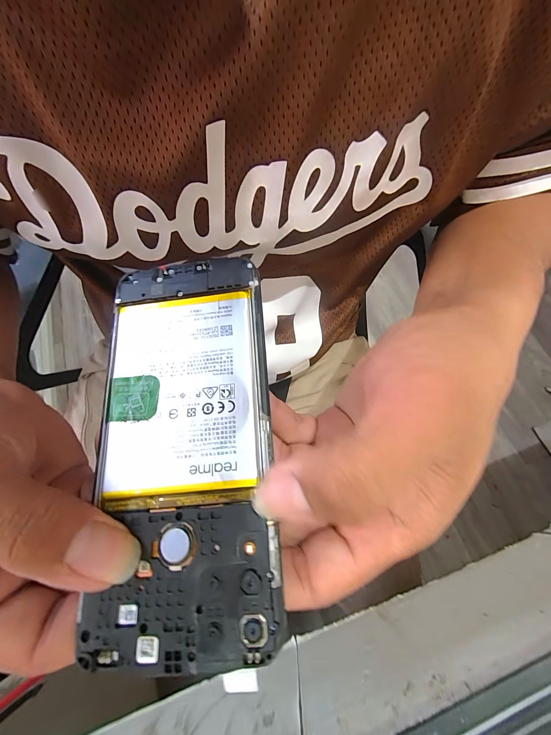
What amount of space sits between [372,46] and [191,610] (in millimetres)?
240

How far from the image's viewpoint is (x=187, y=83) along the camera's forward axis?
12.7 cm

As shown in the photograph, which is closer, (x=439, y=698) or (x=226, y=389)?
(x=226, y=389)

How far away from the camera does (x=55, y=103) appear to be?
0.423 feet

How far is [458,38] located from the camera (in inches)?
4.91

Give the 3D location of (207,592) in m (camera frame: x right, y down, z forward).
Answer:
(-0.023, 0.077, 0.098)

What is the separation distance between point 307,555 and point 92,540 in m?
0.076

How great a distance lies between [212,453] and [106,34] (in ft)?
0.553

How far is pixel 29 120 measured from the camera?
137 millimetres

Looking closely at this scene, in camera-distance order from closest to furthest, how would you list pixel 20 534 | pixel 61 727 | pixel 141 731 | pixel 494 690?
pixel 20 534
pixel 494 690
pixel 141 731
pixel 61 727

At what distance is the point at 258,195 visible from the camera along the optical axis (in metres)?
0.165

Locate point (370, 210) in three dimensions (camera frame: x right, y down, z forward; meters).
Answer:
(0.064, -0.106, 0.194)

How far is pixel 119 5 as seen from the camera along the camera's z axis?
0.106 meters

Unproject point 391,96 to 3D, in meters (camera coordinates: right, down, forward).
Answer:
(0.057, -0.133, 0.141)

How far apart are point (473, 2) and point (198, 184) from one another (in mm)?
137

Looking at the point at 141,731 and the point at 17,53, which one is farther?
the point at 141,731

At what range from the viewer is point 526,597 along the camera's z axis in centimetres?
18.6

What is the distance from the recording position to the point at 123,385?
0.126m

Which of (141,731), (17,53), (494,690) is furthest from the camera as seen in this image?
(141,731)

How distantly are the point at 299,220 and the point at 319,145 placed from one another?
3.9cm

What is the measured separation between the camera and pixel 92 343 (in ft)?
3.620

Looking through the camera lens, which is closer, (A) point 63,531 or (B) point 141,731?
(A) point 63,531

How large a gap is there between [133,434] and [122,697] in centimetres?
89.3
